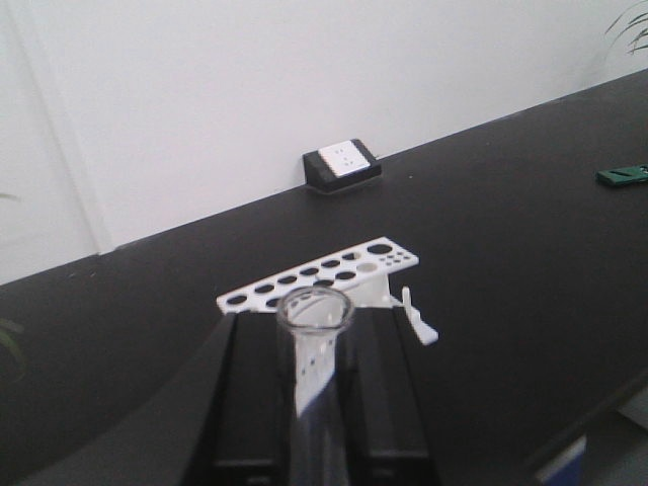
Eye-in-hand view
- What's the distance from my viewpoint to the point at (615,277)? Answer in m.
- approx. 0.64 m
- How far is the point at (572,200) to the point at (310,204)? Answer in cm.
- approx. 47 cm
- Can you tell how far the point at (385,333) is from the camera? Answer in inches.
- approx. 4 in
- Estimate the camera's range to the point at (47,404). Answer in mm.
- approx. 563 mm
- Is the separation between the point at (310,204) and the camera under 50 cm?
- no
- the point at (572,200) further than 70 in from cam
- no
